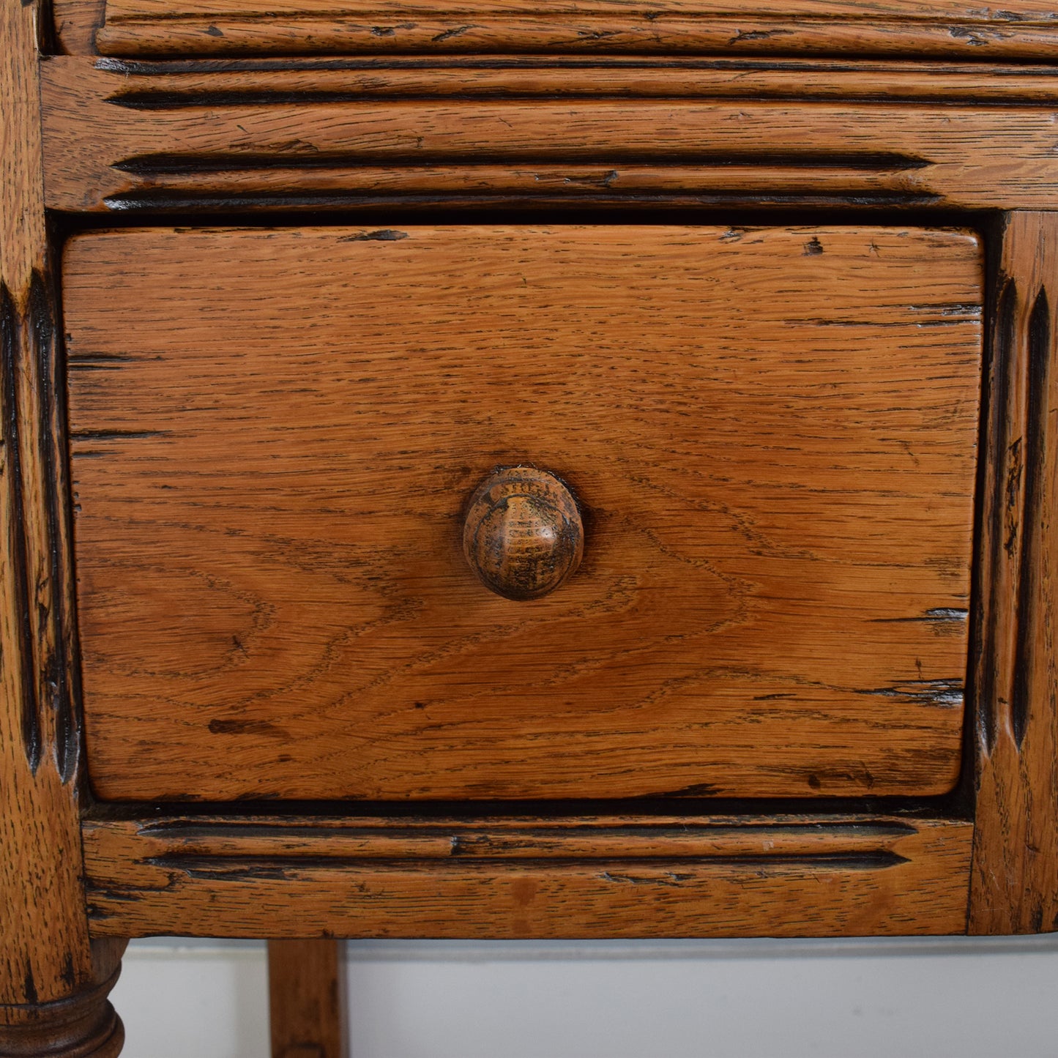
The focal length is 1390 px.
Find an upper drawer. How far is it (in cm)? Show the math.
Location: (585, 379)
Opposite edges: (77, 512), (972, 506)
Size in pixels = sqrt((972 - 77)^2 + (512 - 506)^2) = 895 px
Actual size ≈ 27.5 cm
Depth = focal length * actual size / size in pixels = 1390 * 27.5 / 895 = 42.7 cm
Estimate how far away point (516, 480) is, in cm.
41.4
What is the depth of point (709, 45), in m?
0.417
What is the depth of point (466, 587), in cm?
43.1
